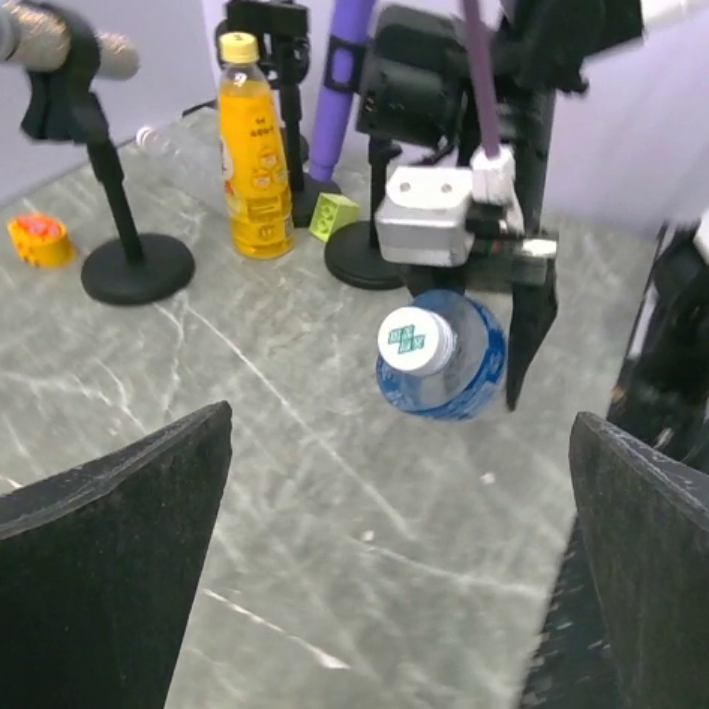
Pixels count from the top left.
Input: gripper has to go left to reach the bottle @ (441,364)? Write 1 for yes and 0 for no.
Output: 0
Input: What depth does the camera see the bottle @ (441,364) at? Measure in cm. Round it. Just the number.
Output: 27
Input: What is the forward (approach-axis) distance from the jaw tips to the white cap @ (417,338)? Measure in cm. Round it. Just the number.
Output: 9
